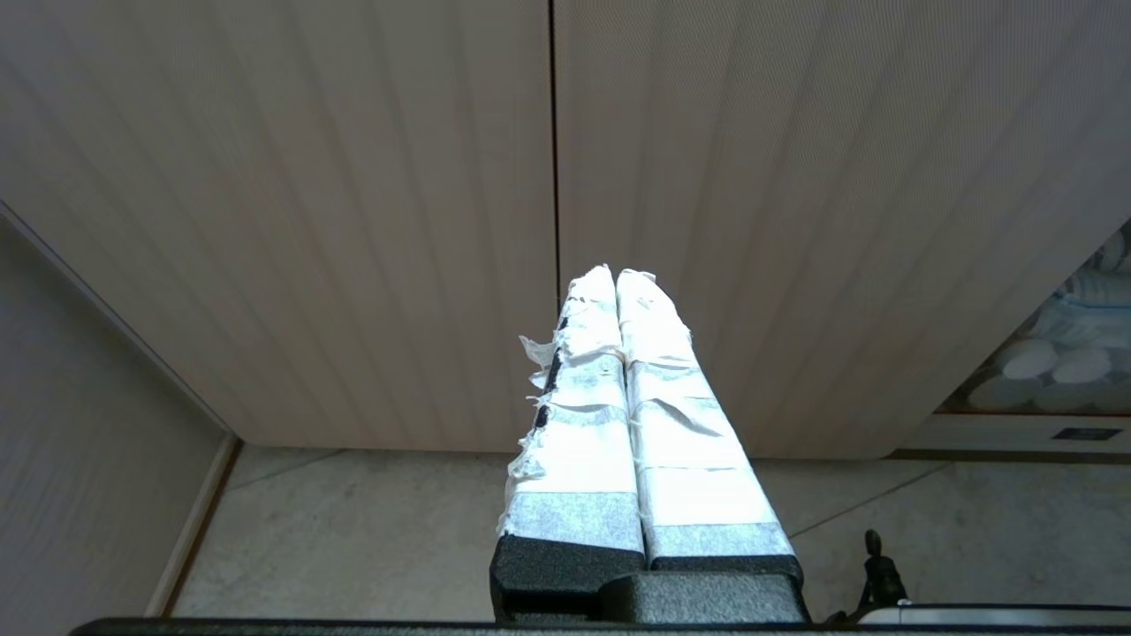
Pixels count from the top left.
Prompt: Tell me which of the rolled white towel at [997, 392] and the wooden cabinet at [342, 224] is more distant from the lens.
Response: rolled white towel

